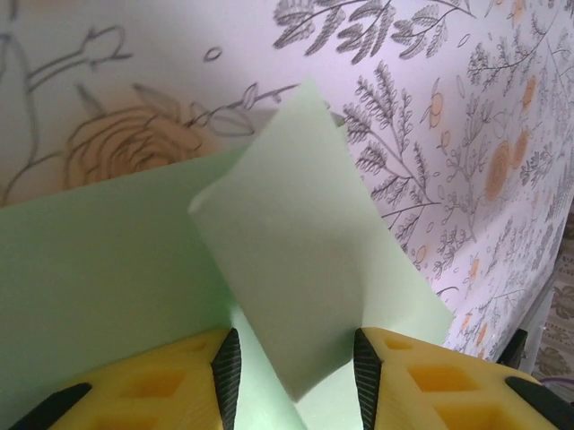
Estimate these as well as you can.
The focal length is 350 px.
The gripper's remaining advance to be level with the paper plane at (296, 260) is 0.012 m.
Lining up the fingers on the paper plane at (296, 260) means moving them 0.000 m to the left and 0.018 m up.
